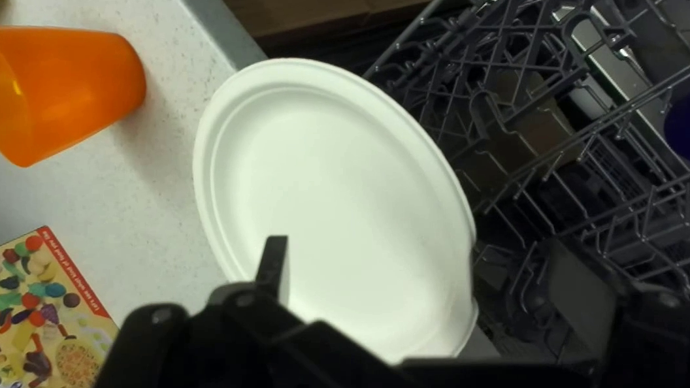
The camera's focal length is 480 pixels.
> Along the camera's depth axis, how much farther is the food-set box at (14, 335) than pixel (288, 224)? (in centimeters)
The difference in camera distance, the food-set box at (14, 335) minus pixel (288, 224), is 16.9 cm.
> Along the camera's depth axis, how much farther is pixel (254, 166) than pixel (675, 343)? (in centimeters)
The difference in camera distance, pixel (254, 166) minus pixel (675, 343), is 17.6 cm.
> Along the camera's depth axis, how much farther is pixel (10, 230) than pixel (15, 375)? (in centimeters)
The difference in camera distance, pixel (10, 230) minus pixel (15, 375), is 16.5 cm.
> Tell me the distance from the viewpoint to pixel (59, 184). (in centimeters)
Pixel (59, 184) lies at roughly 45.0 cm from the camera.
> Give me the depth of pixel (525, 291). (in centimeters)
In camera coordinates, pixel (525, 291) has a depth of 47.2 cm.
> Any idea how far the food-set box at (14, 335) is from pixel (288, 224)? (in centimeters)
The estimated distance from pixel (288, 224) to the food-set box at (14, 335) is 35.1 cm.
